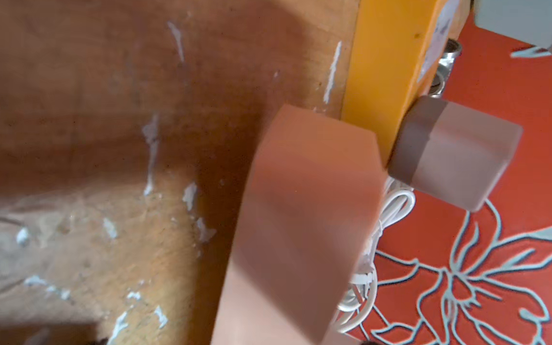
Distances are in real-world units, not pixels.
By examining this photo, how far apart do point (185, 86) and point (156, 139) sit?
1.4 centimetres

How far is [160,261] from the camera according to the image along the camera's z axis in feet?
0.33

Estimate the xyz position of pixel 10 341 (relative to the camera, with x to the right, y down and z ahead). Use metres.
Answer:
(-0.059, 0.035, 0.064)

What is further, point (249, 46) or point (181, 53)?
point (249, 46)

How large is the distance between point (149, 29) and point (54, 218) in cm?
4.2

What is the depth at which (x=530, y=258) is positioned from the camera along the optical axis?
20.15 inches

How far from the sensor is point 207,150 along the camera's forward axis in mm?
98

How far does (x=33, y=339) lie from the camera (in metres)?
0.07

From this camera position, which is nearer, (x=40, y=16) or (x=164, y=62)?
(x=40, y=16)

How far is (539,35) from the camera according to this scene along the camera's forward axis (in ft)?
1.26

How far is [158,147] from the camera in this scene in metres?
0.08

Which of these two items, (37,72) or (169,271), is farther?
(169,271)

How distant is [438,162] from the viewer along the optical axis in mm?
176

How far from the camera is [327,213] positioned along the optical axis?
0.272 ft

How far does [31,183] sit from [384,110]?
0.16 meters

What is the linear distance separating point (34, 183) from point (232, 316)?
71 millimetres

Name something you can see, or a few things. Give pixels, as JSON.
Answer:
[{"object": "strip", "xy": [287, 243]}]

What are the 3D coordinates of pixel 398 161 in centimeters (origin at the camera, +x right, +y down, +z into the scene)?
(6.4, -0.6, 18.7)
